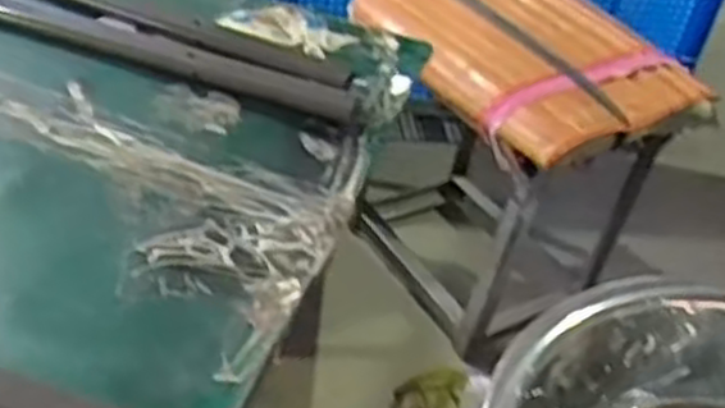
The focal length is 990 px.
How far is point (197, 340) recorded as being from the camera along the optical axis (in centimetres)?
58.6

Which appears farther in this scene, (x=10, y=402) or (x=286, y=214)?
(x=286, y=214)

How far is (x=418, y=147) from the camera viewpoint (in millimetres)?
2145

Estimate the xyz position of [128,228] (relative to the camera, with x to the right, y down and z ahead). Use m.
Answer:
(-0.154, 0.016, 0.641)

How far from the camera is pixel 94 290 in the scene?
0.600m

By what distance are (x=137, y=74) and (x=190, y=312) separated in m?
0.251

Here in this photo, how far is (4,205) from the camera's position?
0.639 meters

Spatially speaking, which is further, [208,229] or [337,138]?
[337,138]

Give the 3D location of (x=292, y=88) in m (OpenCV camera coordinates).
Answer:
(-0.056, -0.092, 0.777)

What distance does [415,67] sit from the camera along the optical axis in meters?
0.856

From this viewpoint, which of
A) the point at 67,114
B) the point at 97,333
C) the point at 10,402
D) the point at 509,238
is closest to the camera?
the point at 10,402

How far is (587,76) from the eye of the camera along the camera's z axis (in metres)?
1.367

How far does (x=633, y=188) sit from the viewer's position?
5.363 feet

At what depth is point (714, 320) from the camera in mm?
732

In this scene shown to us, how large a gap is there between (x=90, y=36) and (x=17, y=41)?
5.9 centimetres

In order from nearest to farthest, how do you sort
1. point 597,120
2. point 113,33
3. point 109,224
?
1. point 109,224
2. point 113,33
3. point 597,120

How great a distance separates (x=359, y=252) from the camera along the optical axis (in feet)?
5.928

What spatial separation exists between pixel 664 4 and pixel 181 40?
54.21 inches

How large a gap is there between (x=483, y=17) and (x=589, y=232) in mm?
464

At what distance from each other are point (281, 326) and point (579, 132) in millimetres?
783

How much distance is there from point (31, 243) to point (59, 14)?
11.19 inches

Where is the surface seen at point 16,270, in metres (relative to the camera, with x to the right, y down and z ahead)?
(-0.215, 0.042, 0.601)

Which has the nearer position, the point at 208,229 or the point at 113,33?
the point at 208,229
